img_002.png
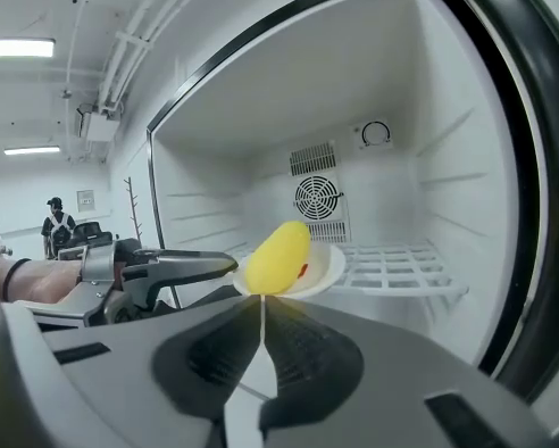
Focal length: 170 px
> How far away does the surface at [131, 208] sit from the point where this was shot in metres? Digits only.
1.911
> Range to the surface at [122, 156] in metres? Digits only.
1.980
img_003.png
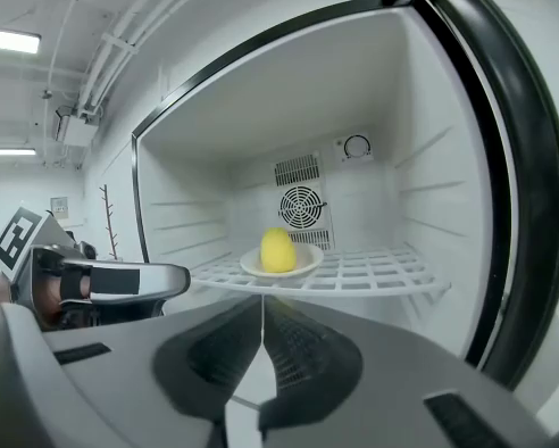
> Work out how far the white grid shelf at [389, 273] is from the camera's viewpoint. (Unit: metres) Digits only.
0.175
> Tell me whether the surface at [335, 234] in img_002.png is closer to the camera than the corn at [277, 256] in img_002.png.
no
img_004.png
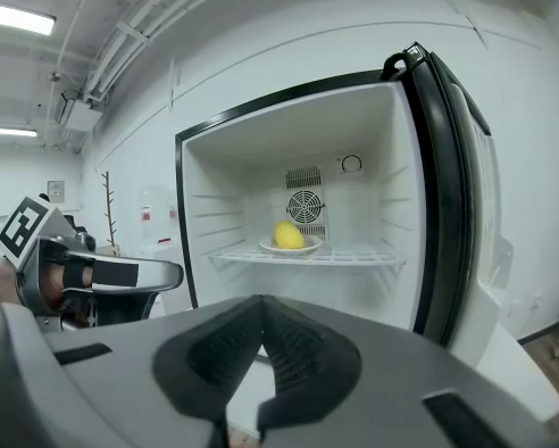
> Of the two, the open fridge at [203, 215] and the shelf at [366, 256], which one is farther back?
open fridge
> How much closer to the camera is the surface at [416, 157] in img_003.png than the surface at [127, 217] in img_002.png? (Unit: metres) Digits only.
1.948
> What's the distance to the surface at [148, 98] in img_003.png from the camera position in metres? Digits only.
1.152
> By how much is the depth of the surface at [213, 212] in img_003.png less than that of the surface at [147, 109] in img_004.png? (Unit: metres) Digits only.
0.932
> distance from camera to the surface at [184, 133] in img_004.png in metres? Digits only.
0.277
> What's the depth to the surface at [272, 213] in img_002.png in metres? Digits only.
0.375
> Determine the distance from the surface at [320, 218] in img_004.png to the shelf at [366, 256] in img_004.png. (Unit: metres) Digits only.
0.167
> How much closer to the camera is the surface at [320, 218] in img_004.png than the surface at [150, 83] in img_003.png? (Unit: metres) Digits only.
0.708
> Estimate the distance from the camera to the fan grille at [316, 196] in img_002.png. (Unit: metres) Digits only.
0.312
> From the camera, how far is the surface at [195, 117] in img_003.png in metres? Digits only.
0.187
